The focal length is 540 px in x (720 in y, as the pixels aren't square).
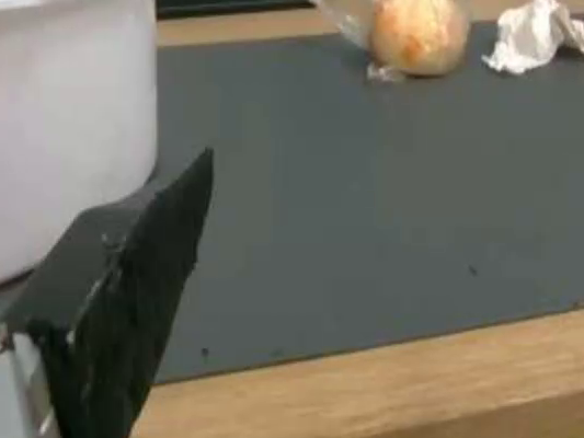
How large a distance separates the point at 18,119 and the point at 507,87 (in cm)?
31.7

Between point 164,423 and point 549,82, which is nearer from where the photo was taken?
point 164,423

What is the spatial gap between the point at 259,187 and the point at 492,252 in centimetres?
12.9

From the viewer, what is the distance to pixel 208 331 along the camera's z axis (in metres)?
0.218

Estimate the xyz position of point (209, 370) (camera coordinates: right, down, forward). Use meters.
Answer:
(-0.029, 0.041, 0.202)

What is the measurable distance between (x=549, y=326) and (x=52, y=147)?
0.213 m

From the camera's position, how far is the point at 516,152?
30.3cm

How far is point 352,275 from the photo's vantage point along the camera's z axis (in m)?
0.234

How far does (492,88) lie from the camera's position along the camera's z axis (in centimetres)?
38.8

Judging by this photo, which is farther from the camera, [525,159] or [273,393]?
[525,159]

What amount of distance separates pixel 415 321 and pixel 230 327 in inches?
2.88

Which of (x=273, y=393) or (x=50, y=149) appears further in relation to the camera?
(x=50, y=149)

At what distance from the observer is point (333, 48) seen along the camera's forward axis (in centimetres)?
49.8

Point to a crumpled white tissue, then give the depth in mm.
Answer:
[540,29], 418 mm

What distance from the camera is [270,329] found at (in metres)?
0.215

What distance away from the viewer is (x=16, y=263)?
0.256 meters

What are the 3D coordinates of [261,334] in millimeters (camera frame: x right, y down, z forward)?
(-11, 34, 214)

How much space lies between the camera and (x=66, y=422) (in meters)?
0.086
